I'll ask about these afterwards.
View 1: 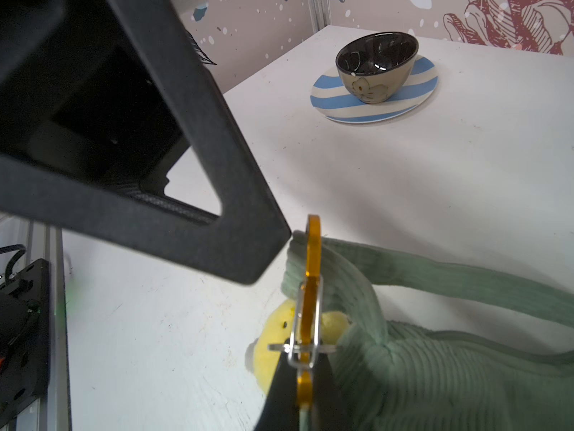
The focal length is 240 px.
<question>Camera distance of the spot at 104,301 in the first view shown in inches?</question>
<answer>roughly 12.3in</answer>
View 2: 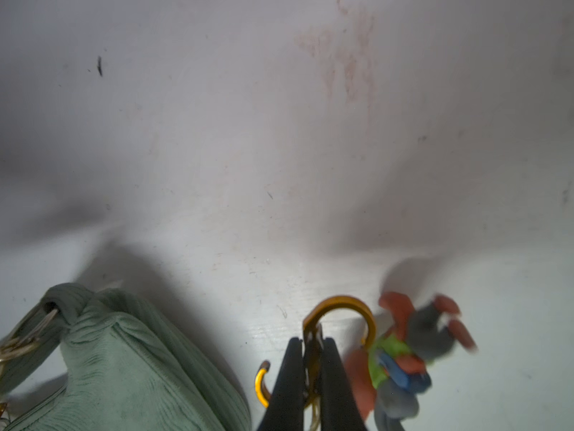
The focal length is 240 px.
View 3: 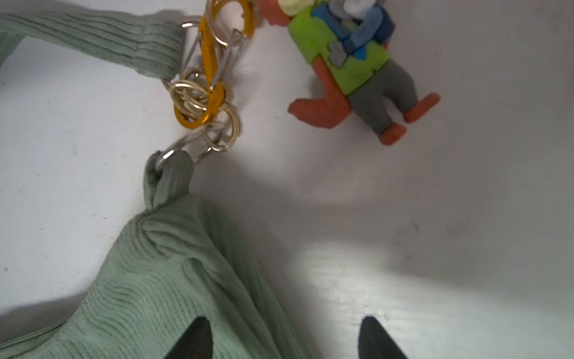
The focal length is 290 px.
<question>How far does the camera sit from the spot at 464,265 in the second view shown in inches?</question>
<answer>roughly 4.5in</answer>
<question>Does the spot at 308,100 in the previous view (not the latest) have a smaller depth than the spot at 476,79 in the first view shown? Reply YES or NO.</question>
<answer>YES</answer>
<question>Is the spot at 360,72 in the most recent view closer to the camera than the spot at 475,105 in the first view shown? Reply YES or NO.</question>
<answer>YES</answer>
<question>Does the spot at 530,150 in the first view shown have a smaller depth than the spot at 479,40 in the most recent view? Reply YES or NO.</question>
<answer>NO</answer>
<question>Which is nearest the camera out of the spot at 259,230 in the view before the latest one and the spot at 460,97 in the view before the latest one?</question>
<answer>the spot at 460,97 in the view before the latest one</answer>
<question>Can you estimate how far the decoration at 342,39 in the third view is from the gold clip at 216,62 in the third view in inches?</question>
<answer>roughly 2.1in</answer>
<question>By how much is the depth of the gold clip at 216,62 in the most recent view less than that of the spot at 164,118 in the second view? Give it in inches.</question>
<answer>1.6in</answer>
